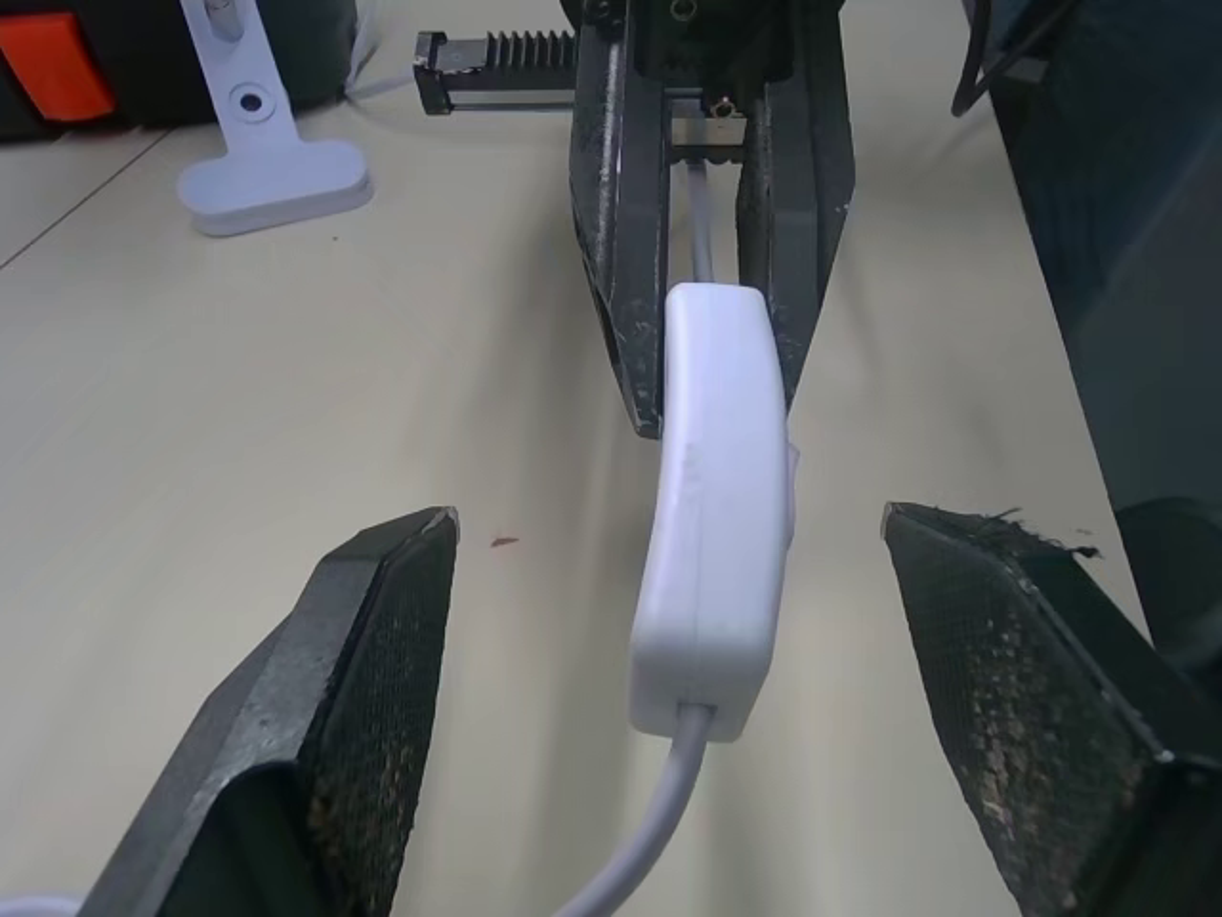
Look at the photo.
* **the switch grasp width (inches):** 0.6
